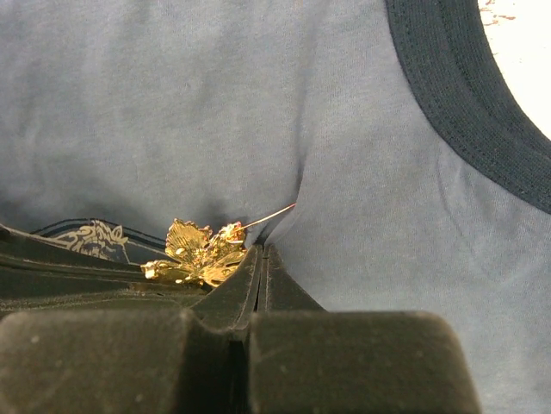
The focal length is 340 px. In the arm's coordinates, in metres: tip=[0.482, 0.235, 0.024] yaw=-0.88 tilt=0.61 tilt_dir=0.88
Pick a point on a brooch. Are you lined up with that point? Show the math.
Brooch: pixel (196, 254)
Where the gripper would land if it went straight down: (265, 250)
Gap right in the picture ≈ -0.027 m
Gap up in the picture ≈ 0.003 m
Picture right, in the arm's axes = (cos(yaw), sin(yaw)) = (cos(-0.88), sin(-0.88)) = (0.637, -0.771)
Picture up, in the arm's axes = (-sin(yaw), cos(yaw)) = (0.771, 0.637)
Move = gap right · picture right + gap up · picture up = -0.027 · (0.637, -0.771) + 0.003 · (0.771, 0.637) = (-0.015, 0.023) m
Goal = tip + move = (0.482, 0.235) + (-0.015, 0.023) = (0.467, 0.258) m
Length of the move = √((-0.015)² + 0.023²) = 0.027 m
Lined up (within 0.02 m)? 0.027 ≥ 0.02, so no
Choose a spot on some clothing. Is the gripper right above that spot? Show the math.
Clothing: pixel (171, 104)
Where the gripper would land if it went straight down: (265, 250)
Gap right in the picture ≈ -0.037 m
Gap up in the picture ≈ 0.063 m
Picture right, in the arm's axes = (cos(yaw), sin(yaw)) = (cos(-0.88), sin(-0.88)) = (0.637, -0.771)
Picture up, in the arm's axes = (-sin(yaw), cos(yaw)) = (0.771, 0.637)
Move = gap right · picture right + gap up · picture up = -0.037 · (0.637, -0.771) + 0.063 · (0.771, 0.637) = (0.025, 0.069) m
Goal = tip + move = (0.482, 0.235) + (0.025, 0.069) = (0.507, 0.304) m
Length of the move = √(0.025² + 0.069²) = 0.073 m
Lined up (within 0.02 m)? 0.073 ≥ 0.02, so no
